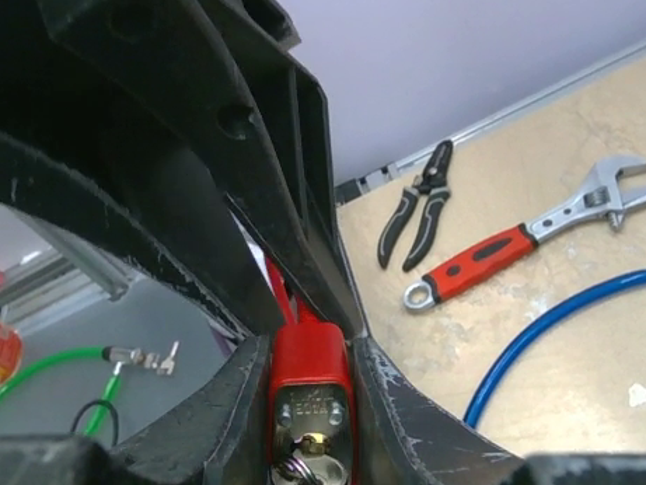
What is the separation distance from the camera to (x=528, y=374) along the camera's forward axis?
49.3cm

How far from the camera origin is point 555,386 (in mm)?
478

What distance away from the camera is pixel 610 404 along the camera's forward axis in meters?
0.451

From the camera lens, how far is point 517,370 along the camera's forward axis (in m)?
0.499

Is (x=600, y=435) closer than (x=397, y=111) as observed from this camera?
Yes

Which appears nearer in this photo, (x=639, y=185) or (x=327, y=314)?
(x=327, y=314)

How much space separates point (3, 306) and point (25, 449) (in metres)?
0.989

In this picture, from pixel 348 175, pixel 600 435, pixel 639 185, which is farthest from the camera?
pixel 348 175

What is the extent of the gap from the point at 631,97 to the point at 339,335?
599 mm

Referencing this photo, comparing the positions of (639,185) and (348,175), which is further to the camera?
(348,175)

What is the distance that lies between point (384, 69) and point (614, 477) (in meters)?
0.686

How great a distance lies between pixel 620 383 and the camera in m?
0.458

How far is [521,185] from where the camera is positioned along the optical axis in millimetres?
617

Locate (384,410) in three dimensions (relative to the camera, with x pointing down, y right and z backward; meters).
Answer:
(0.026, 0.010, -0.095)

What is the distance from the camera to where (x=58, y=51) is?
4.94 inches

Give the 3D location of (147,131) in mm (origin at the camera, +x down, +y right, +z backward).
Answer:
(-30, -47, -165)

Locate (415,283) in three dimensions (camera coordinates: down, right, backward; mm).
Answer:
(39, 88, -583)

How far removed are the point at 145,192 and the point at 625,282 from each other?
453 mm

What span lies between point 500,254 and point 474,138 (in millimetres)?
203

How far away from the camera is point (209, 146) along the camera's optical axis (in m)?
0.135

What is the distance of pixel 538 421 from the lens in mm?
467

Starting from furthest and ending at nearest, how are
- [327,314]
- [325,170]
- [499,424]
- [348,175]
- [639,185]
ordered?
[348,175]
[639,185]
[499,424]
[325,170]
[327,314]

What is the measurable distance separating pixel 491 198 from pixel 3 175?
55.1 centimetres
